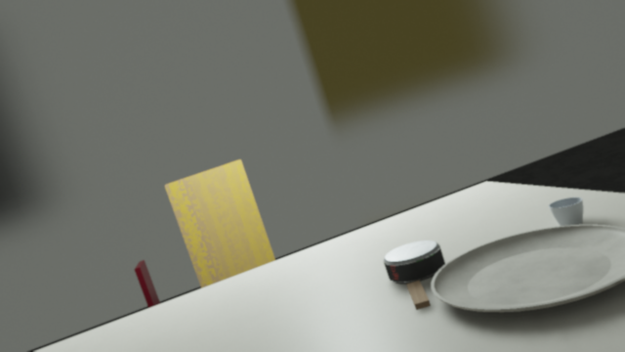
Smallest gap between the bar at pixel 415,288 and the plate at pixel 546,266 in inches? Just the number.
0.4

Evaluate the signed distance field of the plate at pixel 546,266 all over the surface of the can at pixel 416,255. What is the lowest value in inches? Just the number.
0.8

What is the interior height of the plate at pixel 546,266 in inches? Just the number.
0.6

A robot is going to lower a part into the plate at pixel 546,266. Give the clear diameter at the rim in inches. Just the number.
9.3

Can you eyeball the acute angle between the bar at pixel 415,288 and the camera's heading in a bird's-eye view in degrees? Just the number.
5

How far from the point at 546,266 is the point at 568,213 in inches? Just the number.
5.6

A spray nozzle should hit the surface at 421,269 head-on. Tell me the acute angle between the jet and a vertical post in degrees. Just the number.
90

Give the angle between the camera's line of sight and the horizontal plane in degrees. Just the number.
5

